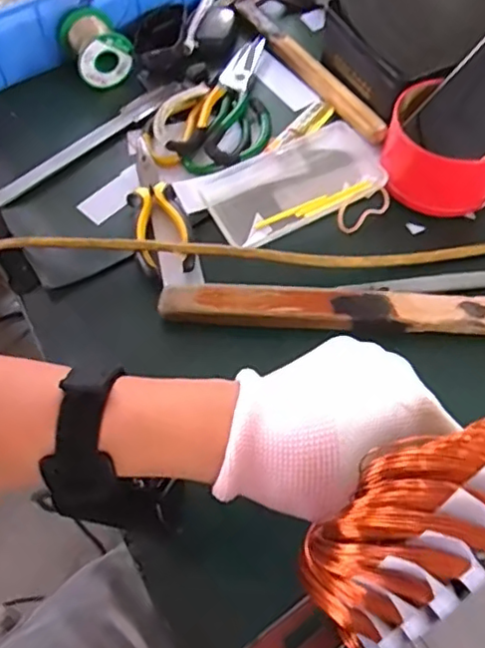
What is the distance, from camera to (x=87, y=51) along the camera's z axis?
0.590 metres

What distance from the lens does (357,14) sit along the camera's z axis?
58.5cm

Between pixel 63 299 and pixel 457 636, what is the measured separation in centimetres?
38.3

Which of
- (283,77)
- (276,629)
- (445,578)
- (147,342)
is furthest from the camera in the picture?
(283,77)

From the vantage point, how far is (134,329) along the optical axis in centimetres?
50.0

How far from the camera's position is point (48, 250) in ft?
1.655

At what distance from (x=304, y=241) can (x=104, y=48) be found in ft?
0.975

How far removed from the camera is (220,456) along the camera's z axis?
290mm

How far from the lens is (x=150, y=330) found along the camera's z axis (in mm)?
502

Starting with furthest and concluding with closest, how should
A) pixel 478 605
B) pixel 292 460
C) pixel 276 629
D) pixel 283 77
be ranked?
pixel 283 77 → pixel 276 629 → pixel 292 460 → pixel 478 605

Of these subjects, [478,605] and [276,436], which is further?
[276,436]

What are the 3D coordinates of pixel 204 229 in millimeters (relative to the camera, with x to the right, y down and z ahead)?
(-34, -85, 539)

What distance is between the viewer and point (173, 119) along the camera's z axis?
1.928 feet

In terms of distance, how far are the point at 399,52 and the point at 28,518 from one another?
0.986 metres

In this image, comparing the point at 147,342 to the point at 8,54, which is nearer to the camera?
the point at 147,342

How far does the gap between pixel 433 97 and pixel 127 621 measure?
1.708 ft

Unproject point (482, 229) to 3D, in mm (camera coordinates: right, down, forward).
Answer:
(206, -82, 521)

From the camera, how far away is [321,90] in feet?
1.991

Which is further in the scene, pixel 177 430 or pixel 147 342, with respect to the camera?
pixel 147 342

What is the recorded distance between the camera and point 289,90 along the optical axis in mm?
649

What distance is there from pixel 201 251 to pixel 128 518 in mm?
220

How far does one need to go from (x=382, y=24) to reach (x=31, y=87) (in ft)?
1.241

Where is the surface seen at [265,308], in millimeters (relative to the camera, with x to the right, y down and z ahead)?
(18, -13, 470)
